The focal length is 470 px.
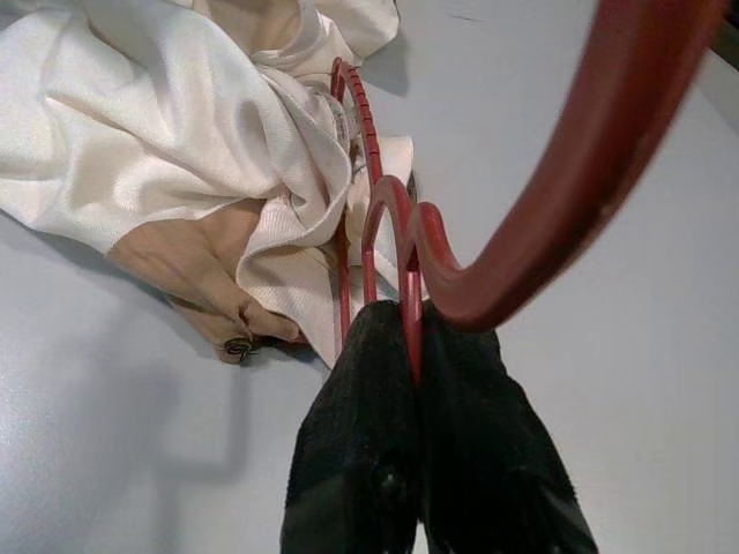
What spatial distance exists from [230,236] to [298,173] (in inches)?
1.45

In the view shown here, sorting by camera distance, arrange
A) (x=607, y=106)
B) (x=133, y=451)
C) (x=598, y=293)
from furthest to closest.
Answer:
(x=598, y=293) > (x=133, y=451) > (x=607, y=106)

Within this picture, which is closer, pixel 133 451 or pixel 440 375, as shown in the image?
pixel 440 375

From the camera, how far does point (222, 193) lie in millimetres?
186

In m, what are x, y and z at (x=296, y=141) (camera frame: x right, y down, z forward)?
(-0.030, -0.052, 0.184)

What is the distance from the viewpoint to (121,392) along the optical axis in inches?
5.94

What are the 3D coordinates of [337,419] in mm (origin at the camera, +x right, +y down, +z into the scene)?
(-5, 20, 64)

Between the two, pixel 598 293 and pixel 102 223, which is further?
pixel 598 293

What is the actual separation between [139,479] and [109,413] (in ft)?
0.075

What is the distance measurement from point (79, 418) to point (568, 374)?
20.2 cm

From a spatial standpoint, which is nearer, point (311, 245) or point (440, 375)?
point (440, 375)

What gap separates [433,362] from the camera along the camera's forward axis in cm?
7.2

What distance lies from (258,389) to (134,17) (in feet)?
0.487

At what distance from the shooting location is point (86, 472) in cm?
13.8

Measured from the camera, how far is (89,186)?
0.164 meters

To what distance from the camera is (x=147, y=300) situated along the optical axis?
0.550 feet

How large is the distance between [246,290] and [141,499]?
74 millimetres

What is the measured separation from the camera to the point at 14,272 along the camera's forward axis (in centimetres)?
15.6

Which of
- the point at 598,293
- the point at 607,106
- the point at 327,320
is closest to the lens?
the point at 607,106

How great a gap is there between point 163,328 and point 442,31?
296 millimetres

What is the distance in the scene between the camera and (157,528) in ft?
0.453

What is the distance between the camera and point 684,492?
21.1 centimetres

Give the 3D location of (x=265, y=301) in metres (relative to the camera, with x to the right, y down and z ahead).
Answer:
(-0.040, 0.011, 0.174)
